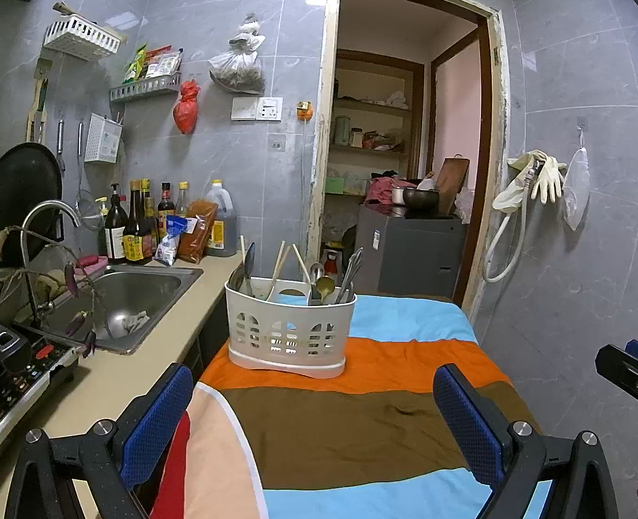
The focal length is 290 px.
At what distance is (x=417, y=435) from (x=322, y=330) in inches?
7.57

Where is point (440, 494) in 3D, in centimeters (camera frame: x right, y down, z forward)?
(13.1, 24.0, 20.3)

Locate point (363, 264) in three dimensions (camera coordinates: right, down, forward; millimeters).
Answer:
(262, 29, 1683)

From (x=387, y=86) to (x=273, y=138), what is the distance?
1.713 m

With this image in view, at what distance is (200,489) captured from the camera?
0.657ft

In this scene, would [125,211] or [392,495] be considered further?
[125,211]

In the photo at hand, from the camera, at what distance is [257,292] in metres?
0.431

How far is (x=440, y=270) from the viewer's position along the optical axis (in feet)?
4.840

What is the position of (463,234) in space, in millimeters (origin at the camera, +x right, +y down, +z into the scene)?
(790, -148, 1433)

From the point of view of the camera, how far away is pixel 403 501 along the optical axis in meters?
0.203

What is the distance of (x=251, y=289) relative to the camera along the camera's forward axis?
1.387 feet

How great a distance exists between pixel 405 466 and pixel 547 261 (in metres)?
0.942

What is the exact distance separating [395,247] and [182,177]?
101.8 cm

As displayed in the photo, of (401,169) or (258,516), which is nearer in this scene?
(258,516)

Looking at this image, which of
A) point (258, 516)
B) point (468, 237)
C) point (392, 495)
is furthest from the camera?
point (468, 237)

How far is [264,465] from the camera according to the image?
24.7 cm

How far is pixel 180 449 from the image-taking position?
23.8 cm

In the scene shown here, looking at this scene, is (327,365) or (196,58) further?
(196,58)

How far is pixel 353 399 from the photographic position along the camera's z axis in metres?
0.361

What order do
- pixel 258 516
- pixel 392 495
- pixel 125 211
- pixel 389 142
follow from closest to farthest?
1. pixel 258 516
2. pixel 392 495
3. pixel 125 211
4. pixel 389 142

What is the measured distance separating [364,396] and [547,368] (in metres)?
0.835

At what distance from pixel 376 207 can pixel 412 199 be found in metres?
0.277

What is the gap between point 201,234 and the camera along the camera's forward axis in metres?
0.844
